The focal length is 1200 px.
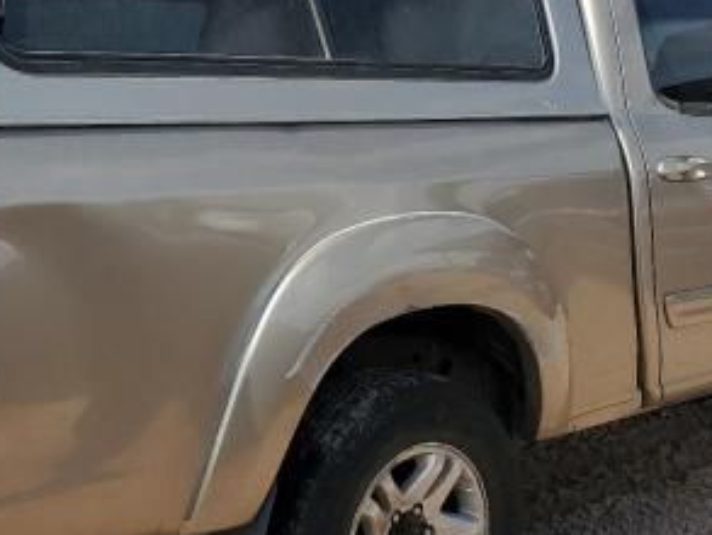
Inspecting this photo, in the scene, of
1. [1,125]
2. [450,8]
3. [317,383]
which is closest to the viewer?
[1,125]

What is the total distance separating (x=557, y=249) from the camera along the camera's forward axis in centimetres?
320

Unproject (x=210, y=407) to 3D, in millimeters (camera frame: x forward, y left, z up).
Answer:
(2513, 306, -294)

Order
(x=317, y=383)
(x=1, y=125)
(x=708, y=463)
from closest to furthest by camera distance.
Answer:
1. (x=1, y=125)
2. (x=317, y=383)
3. (x=708, y=463)

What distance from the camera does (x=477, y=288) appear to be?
295 centimetres

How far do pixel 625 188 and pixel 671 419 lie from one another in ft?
7.04

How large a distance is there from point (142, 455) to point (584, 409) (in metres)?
1.45

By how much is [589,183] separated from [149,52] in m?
1.35

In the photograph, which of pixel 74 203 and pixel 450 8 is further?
pixel 450 8

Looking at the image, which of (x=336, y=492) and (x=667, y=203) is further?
(x=667, y=203)

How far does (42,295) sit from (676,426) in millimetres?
3566

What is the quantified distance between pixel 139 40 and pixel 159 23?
7 centimetres

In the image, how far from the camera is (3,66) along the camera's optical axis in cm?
228

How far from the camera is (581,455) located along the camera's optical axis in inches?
189

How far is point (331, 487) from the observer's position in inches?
107

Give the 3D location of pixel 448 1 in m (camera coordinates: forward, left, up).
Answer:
(3.19, -0.25, 0.71)

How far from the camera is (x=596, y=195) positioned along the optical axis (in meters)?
3.32

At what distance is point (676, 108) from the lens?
365 cm

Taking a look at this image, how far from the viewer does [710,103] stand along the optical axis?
12.5 ft

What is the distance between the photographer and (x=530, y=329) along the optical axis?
314cm

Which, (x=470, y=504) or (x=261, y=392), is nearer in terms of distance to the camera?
(x=261, y=392)

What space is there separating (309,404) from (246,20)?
0.89 metres

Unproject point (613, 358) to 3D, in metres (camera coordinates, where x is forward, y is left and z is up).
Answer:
(3.43, -0.74, -0.26)
